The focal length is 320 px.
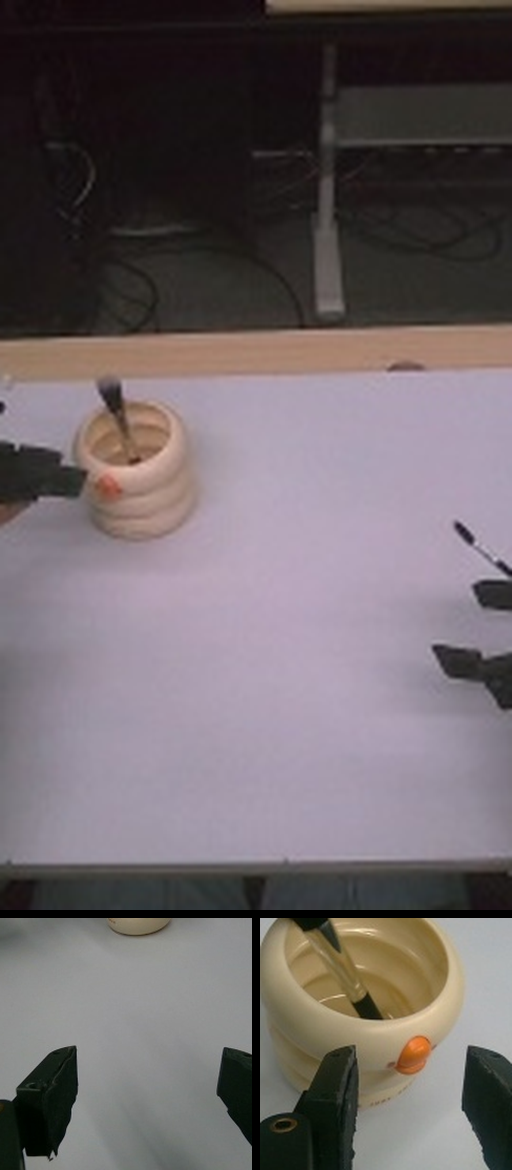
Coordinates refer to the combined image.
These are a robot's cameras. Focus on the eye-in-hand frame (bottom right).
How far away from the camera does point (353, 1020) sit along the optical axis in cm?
13.3

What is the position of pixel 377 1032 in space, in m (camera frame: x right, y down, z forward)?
(-0.004, -0.005, 0.133)

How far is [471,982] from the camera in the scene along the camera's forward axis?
0.290 meters

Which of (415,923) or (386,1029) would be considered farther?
(415,923)

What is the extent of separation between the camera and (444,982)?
152 millimetres

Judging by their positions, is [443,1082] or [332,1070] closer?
[332,1070]

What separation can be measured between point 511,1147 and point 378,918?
0.488 ft

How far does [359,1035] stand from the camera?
0.133m

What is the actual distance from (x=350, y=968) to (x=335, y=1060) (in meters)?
0.087

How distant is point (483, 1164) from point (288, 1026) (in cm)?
16.0

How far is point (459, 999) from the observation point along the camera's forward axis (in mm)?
158

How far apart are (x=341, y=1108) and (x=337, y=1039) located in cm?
6.0

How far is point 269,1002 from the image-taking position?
0.458ft

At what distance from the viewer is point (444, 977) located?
0.158 metres

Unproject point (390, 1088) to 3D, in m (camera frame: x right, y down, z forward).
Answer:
(0.003, 0.025, 0.182)

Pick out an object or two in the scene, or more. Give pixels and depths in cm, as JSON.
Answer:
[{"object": "orange button", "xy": [413, 1054], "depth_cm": 13.9}, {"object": "brush", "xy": [325, 942], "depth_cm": 15.8}]

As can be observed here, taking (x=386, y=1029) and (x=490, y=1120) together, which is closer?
(x=490, y=1120)

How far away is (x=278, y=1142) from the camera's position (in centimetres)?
6.4
